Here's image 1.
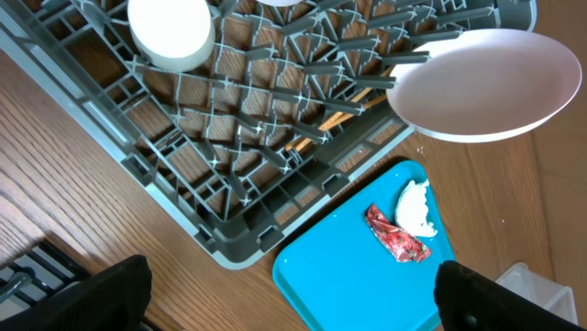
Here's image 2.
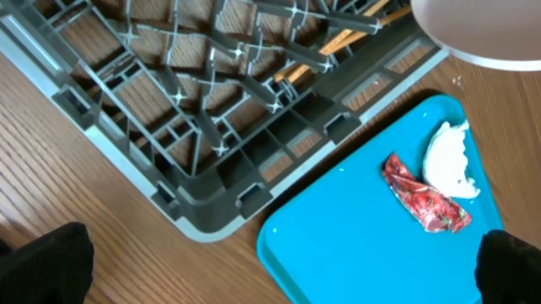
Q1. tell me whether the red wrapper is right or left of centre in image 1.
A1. Right.

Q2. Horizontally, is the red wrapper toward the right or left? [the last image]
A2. Right.

